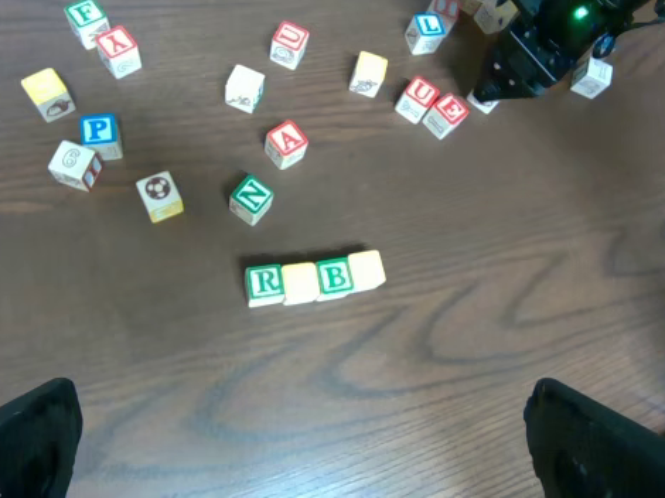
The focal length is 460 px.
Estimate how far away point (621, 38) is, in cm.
60.1
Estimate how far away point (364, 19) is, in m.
0.537
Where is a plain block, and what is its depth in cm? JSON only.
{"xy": [159, 193], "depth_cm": 40.0}
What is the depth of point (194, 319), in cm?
40.2
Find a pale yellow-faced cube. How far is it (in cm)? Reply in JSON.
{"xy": [300, 273], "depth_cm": 39.7}
